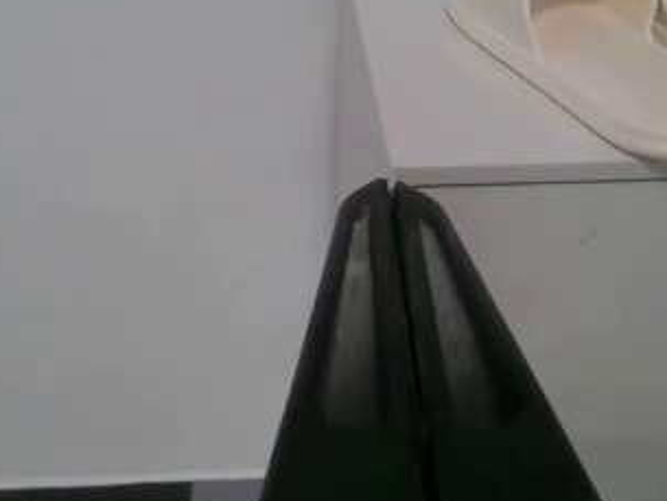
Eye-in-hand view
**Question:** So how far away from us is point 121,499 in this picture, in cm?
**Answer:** Point 121,499 sits about 100.4 cm away.

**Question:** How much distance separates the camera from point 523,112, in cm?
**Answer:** 36.1 cm.

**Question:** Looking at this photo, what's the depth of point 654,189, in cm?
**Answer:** 34.6 cm or so.

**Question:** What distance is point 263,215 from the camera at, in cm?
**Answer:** Roughly 71.4 cm.

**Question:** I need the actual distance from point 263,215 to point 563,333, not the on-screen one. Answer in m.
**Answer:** About 0.375 m, straight-line.

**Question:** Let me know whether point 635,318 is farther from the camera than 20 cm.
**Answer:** yes

